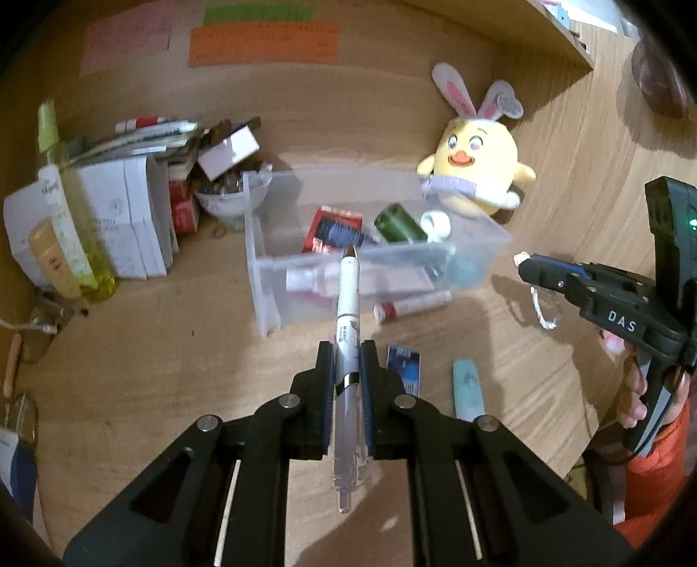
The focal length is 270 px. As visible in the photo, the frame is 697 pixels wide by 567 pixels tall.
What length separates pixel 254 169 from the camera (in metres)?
0.319

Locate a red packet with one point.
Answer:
(314, 237)

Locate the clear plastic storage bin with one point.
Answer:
(262,279)

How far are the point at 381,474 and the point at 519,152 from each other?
517 mm

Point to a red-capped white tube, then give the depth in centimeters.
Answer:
(412, 303), 24.2 centimeters

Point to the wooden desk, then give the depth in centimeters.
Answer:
(131,371), 15.9 centimeters

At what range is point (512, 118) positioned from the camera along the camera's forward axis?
0.356m

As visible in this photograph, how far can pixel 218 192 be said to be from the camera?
0.922ft

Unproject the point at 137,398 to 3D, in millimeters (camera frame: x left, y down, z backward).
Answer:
(164, 90, -144)

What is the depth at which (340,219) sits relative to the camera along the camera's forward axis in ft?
0.983

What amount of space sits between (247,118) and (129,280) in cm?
26.3

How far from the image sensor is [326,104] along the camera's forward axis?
335mm

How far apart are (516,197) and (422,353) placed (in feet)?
1.021

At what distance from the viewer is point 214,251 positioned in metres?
0.280

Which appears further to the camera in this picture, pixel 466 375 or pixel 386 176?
pixel 386 176

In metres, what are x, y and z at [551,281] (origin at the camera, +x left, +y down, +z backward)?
(-0.148, 0.000, -0.153)

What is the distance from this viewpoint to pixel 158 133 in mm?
192

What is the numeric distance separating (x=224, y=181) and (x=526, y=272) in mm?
324

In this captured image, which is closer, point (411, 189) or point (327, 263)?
point (327, 263)

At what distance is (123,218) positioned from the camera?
18.1 cm

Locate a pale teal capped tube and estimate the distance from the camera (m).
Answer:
(467,388), 0.179 m

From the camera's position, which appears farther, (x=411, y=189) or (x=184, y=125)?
(x=411, y=189)
